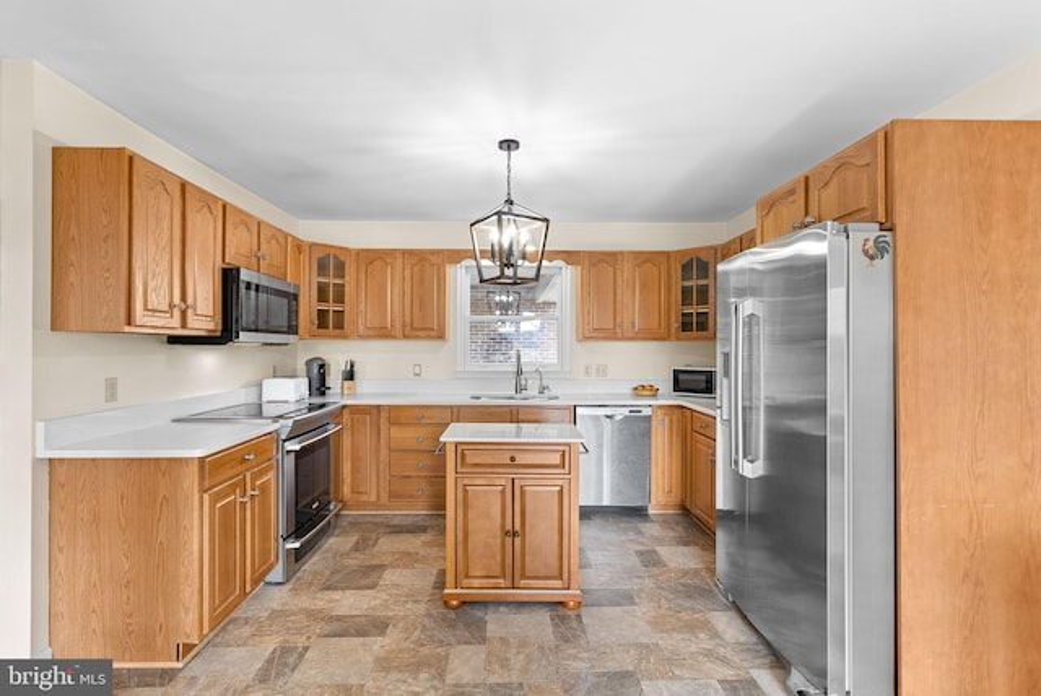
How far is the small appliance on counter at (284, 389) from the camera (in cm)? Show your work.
Edges: (260, 390), (308, 389)
Real size ≈ 36.2 cm
Size in the image = √((308 - 260)² + (390 - 389)²) = 48 px
Focal length ≈ 520 px
Distance from the camera = focal length × real size / size in the image = 520 × 36.2 / 48 = 392.2 cm
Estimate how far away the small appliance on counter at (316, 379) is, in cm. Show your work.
Edges: (315, 356), (318, 396)
Real size ≈ 34.8 cm
Size in the image = √((318 - 315)² + (396 - 356)²) = 40 px
Distance from the camera = focal length × real size / size in the image = 520 × 34.8 / 40 = 452.4 cm
